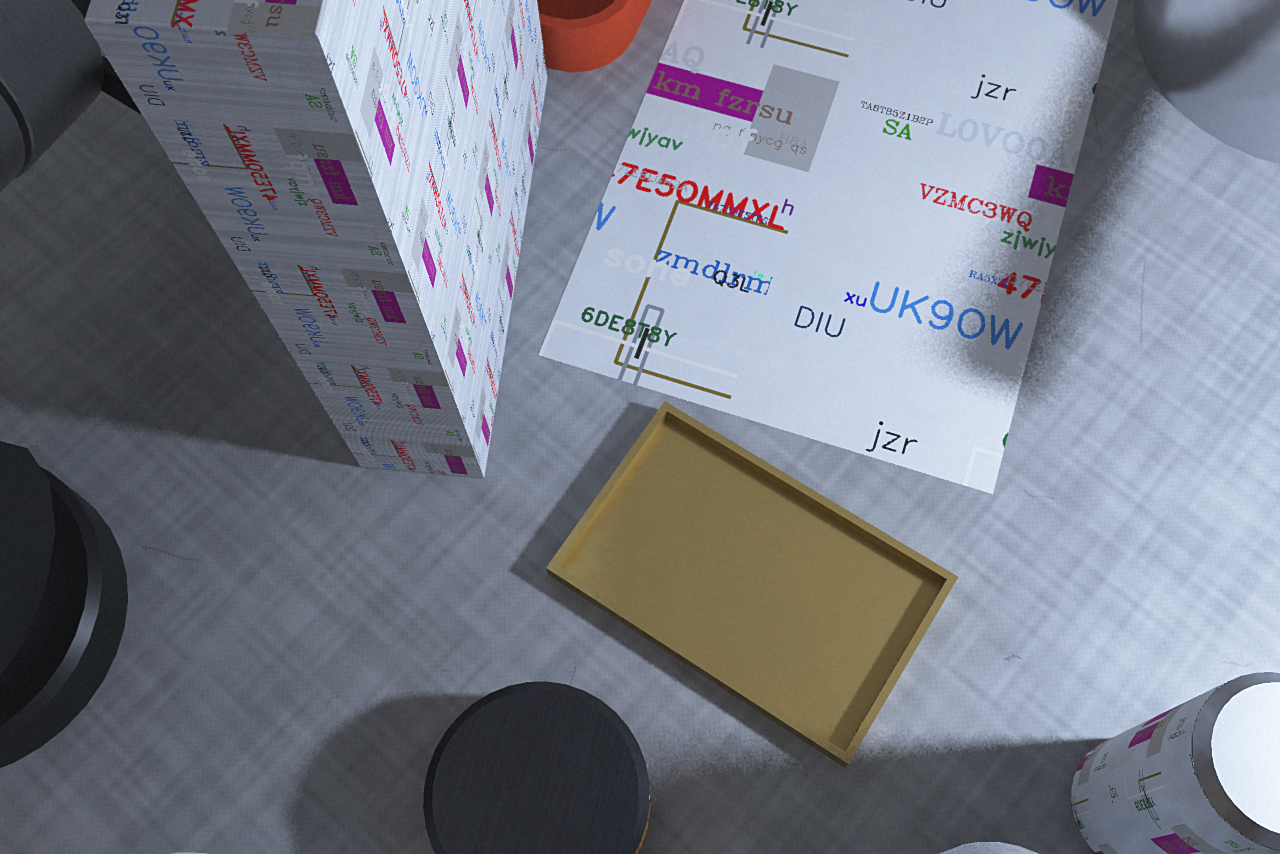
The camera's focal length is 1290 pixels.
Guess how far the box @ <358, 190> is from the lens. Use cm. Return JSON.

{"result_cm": 35}

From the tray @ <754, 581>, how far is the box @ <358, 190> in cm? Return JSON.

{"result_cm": 26}

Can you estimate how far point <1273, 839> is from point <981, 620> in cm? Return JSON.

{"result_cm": 17}

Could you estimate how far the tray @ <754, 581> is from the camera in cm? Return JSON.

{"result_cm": 54}

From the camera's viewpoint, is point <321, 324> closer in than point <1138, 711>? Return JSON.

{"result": true}

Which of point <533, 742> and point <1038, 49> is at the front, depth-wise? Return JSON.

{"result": "point <533, 742>"}

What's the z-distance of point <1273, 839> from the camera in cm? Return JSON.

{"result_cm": 38}

